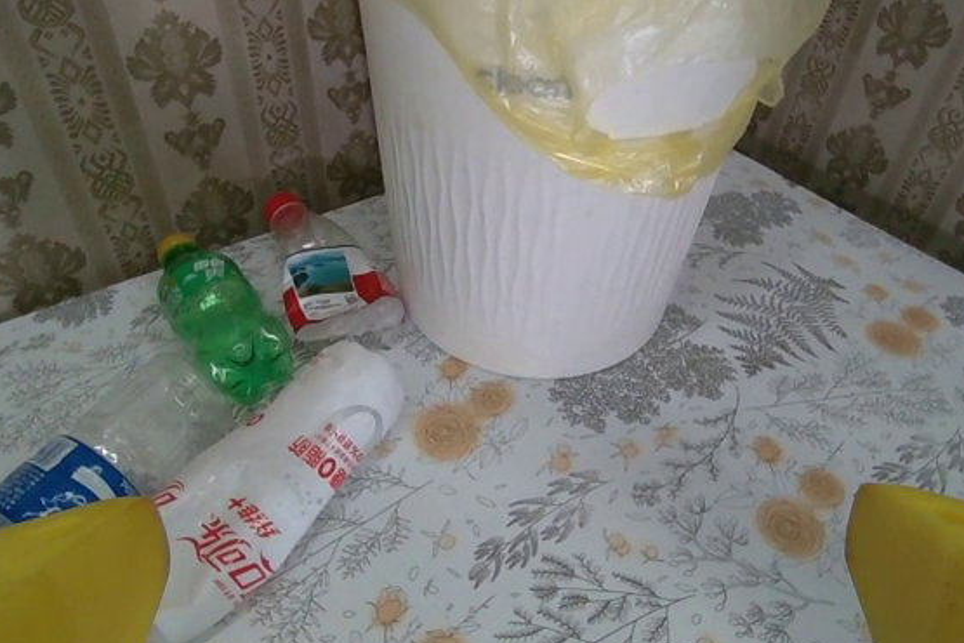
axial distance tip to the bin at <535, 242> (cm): 29.4
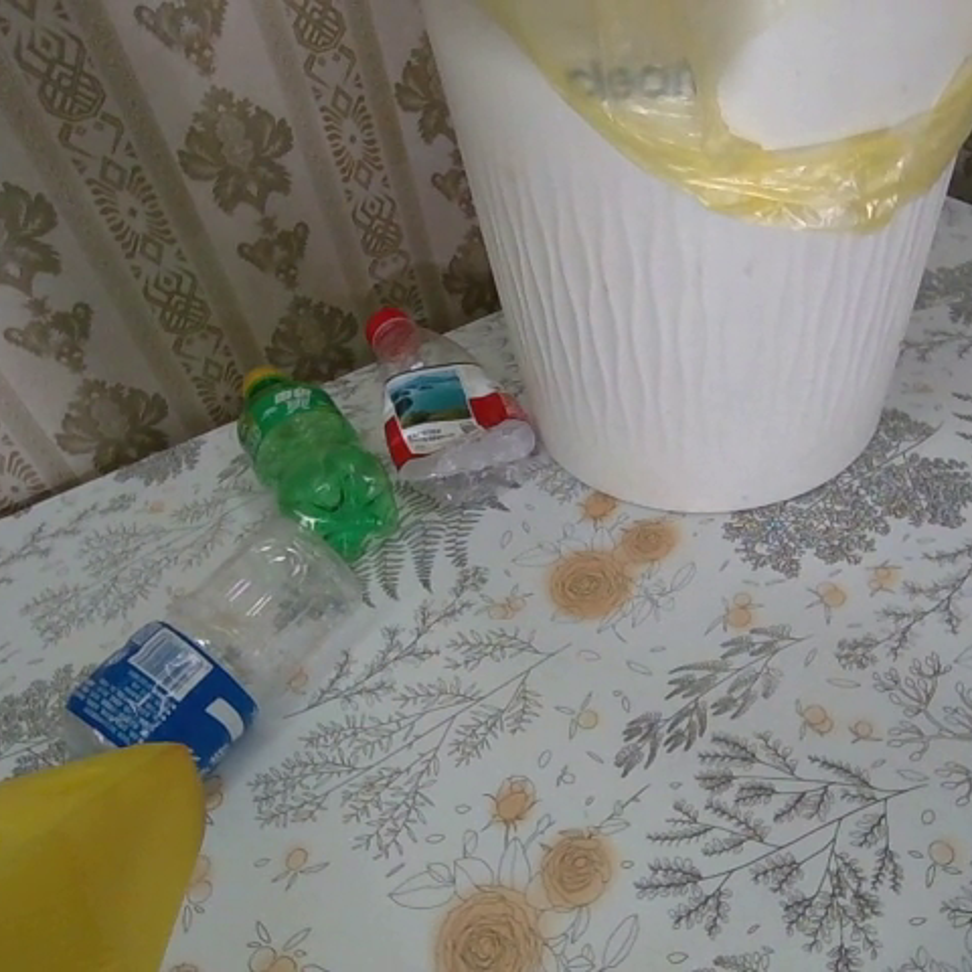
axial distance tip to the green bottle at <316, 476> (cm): 29.8
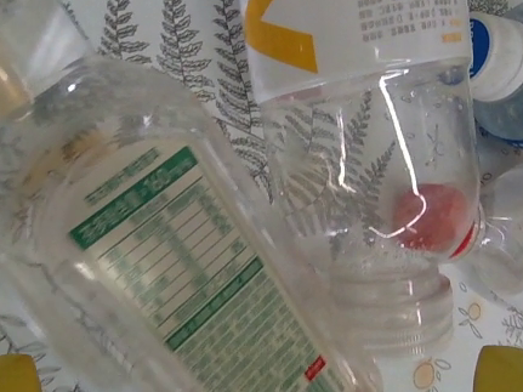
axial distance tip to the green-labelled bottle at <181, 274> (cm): 0.8
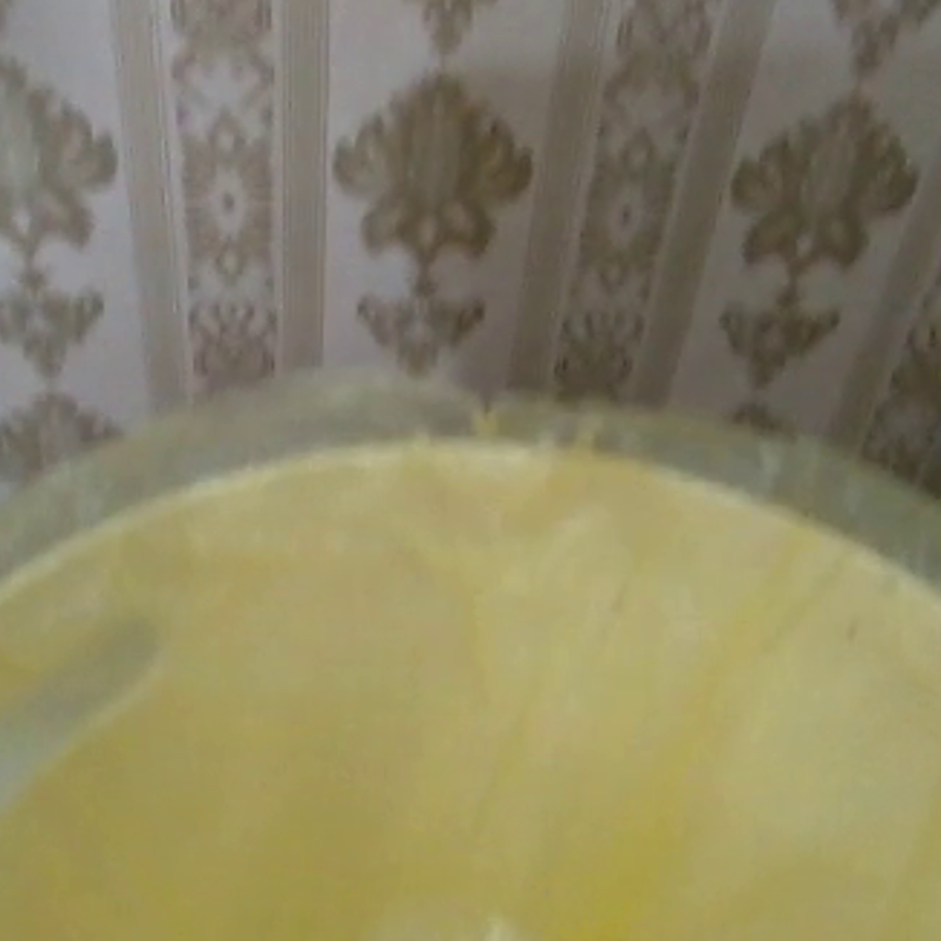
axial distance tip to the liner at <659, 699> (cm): 17.0
